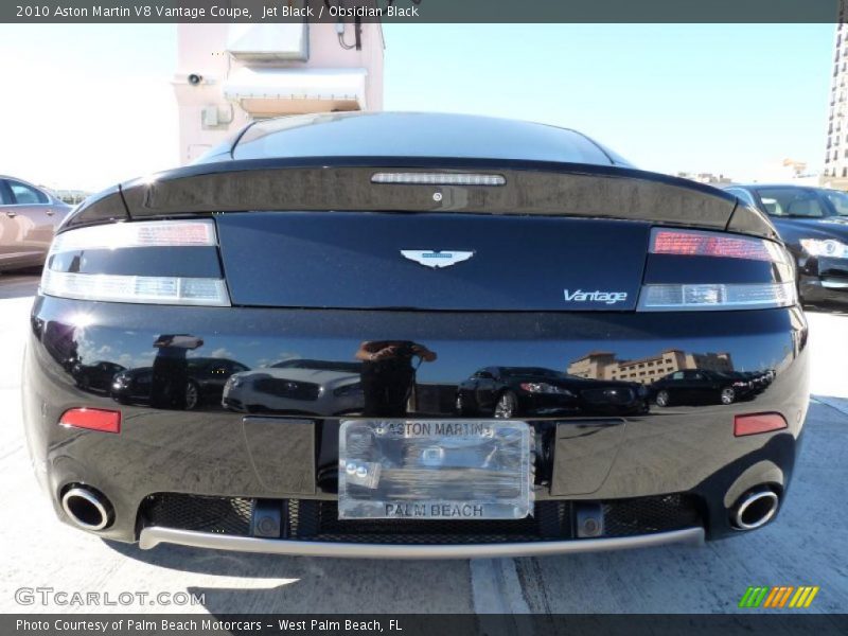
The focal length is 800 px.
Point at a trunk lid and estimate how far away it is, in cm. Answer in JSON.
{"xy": [426, 244], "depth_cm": 158.9}
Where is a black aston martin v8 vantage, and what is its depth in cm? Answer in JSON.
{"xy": [410, 347], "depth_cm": 153.0}
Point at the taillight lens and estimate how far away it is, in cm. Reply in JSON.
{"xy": [138, 281], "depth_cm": 159.7}
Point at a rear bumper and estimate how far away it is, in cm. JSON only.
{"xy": [463, 350], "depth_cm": 153.2}
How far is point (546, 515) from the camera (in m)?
1.63
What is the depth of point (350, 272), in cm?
157.3
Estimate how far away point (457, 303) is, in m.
1.56
